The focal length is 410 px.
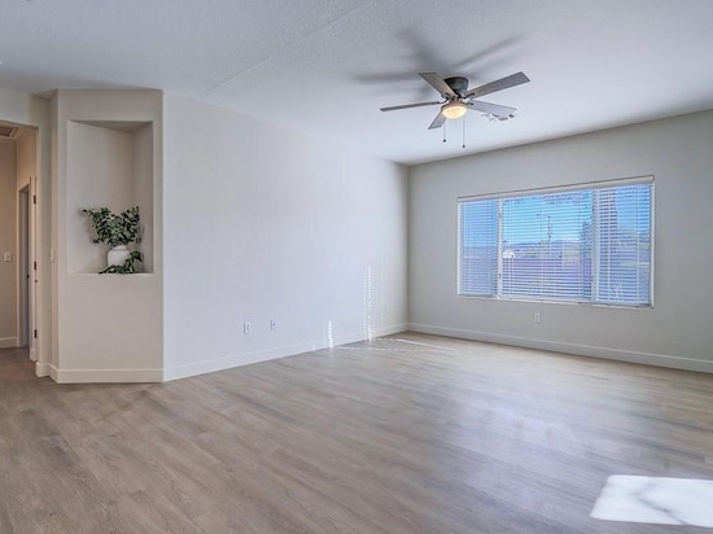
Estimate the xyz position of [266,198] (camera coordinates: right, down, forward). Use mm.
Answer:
(-1079, -818, 4963)

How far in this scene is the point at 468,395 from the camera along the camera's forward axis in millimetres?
3673

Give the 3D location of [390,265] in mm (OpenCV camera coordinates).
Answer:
(568, -33, 6777)

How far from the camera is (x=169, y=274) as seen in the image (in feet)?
13.6

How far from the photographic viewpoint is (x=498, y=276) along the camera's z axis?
6096 millimetres

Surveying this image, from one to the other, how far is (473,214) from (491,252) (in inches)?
25.7

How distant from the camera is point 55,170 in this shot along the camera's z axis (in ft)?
13.6

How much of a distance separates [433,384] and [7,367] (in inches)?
185

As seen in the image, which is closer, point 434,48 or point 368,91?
point 434,48

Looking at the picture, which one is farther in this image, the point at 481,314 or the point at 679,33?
the point at 481,314

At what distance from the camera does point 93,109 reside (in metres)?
4.05

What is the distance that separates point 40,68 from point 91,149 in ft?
2.81

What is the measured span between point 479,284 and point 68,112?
550cm

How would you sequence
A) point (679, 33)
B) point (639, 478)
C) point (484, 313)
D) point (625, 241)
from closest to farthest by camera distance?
1. point (639, 478)
2. point (679, 33)
3. point (625, 241)
4. point (484, 313)

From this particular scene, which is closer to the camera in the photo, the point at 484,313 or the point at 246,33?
the point at 246,33

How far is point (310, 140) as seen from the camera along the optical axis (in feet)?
17.9

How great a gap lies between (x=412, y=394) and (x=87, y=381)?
314cm

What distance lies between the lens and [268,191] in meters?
4.99

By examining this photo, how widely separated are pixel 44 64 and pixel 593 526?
16.1 feet

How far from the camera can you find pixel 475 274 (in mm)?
6344

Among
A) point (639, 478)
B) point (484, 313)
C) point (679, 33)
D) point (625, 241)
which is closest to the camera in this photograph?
point (639, 478)

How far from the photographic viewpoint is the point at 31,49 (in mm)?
3212

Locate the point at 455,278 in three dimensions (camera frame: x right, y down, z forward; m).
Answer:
(1.57, 0.17, 6.50)
